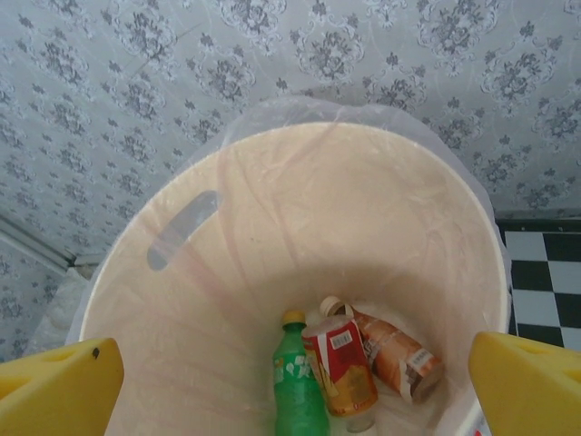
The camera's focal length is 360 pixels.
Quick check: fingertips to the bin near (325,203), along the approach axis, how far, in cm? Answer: 25.4cm
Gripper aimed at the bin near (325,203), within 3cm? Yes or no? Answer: no
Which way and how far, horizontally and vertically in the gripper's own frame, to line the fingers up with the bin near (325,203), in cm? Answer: right 3.3cm / down 6.5cm
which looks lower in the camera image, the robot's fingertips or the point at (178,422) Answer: the point at (178,422)
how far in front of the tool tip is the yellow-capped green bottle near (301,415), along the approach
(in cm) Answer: 18.6cm
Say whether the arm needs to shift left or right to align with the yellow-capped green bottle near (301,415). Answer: right
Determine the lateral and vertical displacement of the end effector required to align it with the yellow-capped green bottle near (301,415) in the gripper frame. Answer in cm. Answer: right 1.1cm / down 28.6cm
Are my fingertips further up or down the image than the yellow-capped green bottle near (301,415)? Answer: up
